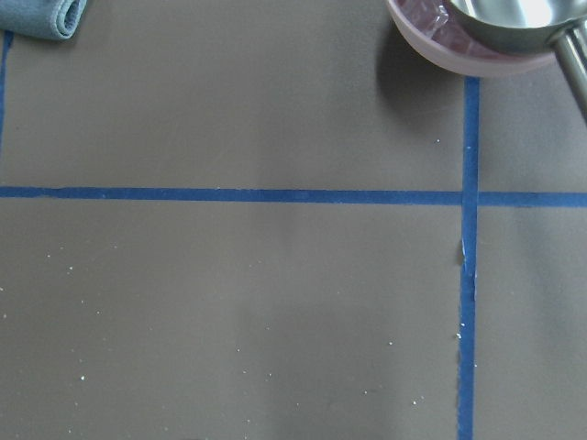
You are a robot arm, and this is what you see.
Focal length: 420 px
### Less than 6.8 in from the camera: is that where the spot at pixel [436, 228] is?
nope

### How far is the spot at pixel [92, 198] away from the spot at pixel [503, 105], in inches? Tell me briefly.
Roughly 13.0 in.

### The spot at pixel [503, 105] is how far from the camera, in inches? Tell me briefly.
Depth: 11.8 in.

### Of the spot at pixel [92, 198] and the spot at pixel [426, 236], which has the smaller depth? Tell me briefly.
Should be the spot at pixel [426, 236].

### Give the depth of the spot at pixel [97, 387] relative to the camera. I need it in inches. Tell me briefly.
Its depth is about 13.5 in.

